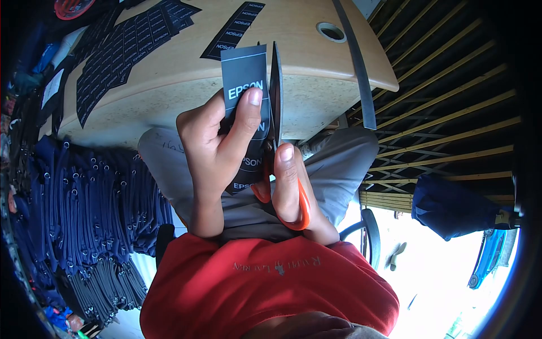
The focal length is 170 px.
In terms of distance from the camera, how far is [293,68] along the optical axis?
247 millimetres

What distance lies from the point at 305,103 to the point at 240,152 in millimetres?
358

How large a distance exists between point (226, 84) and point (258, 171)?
107 millimetres

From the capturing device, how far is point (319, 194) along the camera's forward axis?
427mm

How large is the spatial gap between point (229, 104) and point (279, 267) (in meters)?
0.279

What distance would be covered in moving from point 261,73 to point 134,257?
1.387 meters

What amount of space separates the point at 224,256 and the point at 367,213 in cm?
40.4

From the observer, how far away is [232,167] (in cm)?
15.5

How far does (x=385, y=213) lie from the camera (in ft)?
3.296

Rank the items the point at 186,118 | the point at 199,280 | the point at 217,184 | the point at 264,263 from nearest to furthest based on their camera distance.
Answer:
the point at 186,118 < the point at 217,184 < the point at 199,280 < the point at 264,263

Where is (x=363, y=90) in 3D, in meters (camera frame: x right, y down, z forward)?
(0.181, -0.141, 0.242)

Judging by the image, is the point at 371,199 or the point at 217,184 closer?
the point at 217,184

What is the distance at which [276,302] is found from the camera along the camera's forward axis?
0.187 m

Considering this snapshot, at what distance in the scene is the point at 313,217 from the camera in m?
0.216

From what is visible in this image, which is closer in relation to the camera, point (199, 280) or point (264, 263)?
point (199, 280)

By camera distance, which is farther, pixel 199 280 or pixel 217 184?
pixel 199 280

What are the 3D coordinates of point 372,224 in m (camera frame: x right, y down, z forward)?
(0.320, 0.154, 0.404)

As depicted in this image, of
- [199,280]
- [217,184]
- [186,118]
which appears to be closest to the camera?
[186,118]

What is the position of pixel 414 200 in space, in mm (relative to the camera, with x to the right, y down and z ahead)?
(577, 111, 453)

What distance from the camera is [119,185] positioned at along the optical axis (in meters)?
0.571

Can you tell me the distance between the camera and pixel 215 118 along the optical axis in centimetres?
12.6

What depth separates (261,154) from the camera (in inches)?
6.86

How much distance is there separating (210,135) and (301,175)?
0.101 meters
